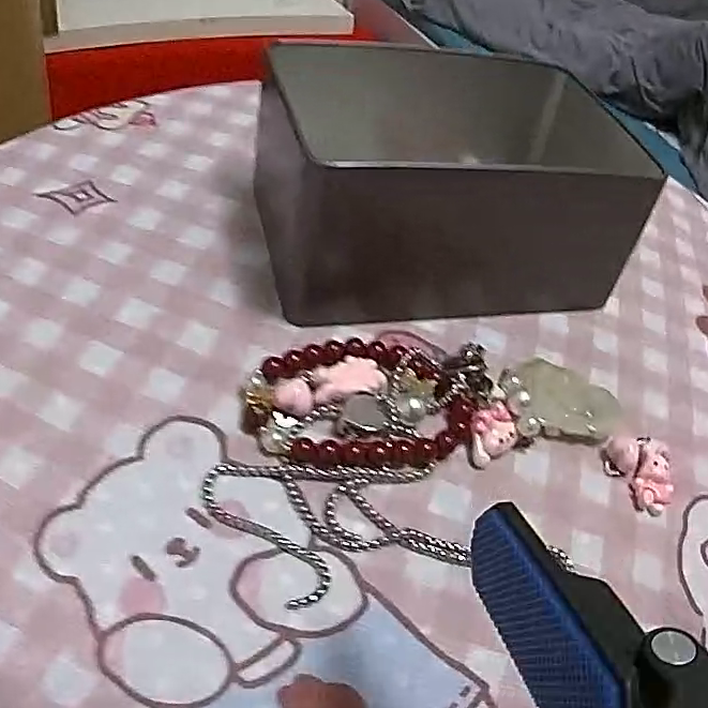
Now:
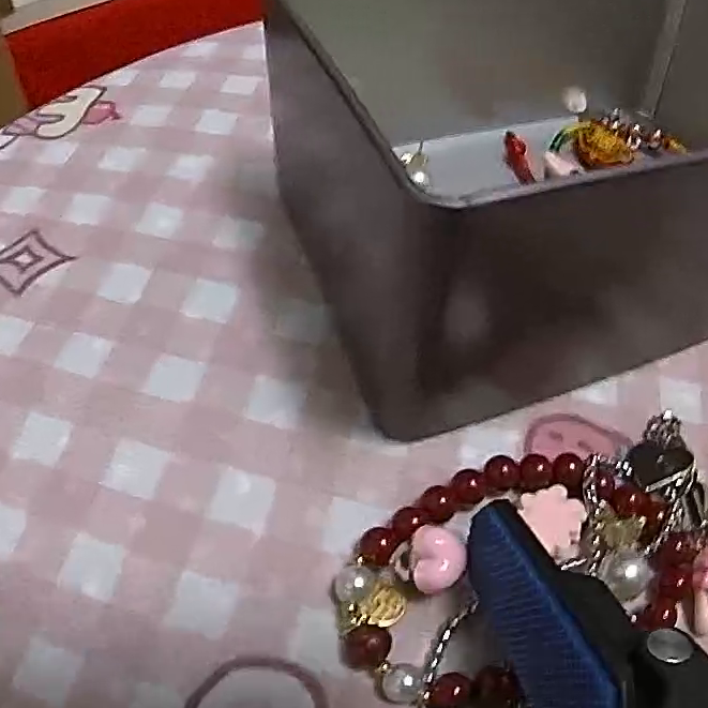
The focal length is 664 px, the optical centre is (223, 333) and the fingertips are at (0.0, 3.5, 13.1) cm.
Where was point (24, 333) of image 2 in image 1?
[76, 235]
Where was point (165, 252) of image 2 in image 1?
[174, 207]
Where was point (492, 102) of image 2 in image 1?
[409, 155]
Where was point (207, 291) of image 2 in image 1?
[196, 231]
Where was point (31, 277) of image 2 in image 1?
[85, 207]
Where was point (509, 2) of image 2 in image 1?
[434, 90]
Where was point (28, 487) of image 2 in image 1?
[67, 315]
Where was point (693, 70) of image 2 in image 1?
[561, 152]
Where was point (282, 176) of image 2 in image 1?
[256, 178]
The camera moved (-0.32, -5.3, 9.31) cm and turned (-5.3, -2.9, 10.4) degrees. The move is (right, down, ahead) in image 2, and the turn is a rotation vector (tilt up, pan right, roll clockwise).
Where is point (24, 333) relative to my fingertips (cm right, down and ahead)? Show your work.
In image 1: (76, 235)
Lens distortion: small
With the camera's turn undone = (76, 235) rotated by (5.3, 2.9, -10.4) degrees = (88, 198)
Disparity in y = 198 − 333 = -135 px
Pixels from centre = 198 − 333 = -135 px
Depth = (focal length × move down − pixels from centre × move ahead) / disparity = (664 × (-5.3) − (-135) × 9.31) / (-135) = (-3519.2 − (-1256.85)) / (-135) = -2262.35 / (-135) = 16.8 cm
Right of the camera ≈ -5.2 cm
Down from the camera ≈ 0.0 cm
From the fingertips = (right, down, depth) − fingertips = (-5.2, 0.0, 16.8) − (0.0, 3.5, 13.1) = (-5.2, -3.5, 3.7) cm
Is that point where the fingertips would close? no
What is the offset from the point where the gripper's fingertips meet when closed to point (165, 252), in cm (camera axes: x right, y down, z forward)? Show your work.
In image 1: (174, 207)
Lens distortion: small
With the camera's turn undone = (174, 207) rotated by (5.3, 2.9, -10.4) degrees = (179, 151)
Disparity in y = 151 − 252 = -101 px
Pixels from centre = 151 − 333 = -182 px
Depth = (focal length × move down − pixels from centre × move ahead) / disparity = (664 × (-5.3) − (-182) × 9.31) / (-101) = (-3519.2 − (-1694.42)) / (-101) = -1824.78 / (-101) = 18.1 cm
Right of the camera = (x − centre x) × depth / focal length = (165 − 223) × 18.1 / 664 = -1.6 cm
Down from the camera = (y − centre y) × depth / focal length = (252 − 333) × 18.1 / 664 = -2.2 cm
From the fingertips = (right, down, depth) − fingertips = (-1.6, -2.2, 18.1) − (0.0, 3.5, 13.1) = (-1.6, -5.7, 5.0) cm
Is that point where the fingertips would close? no
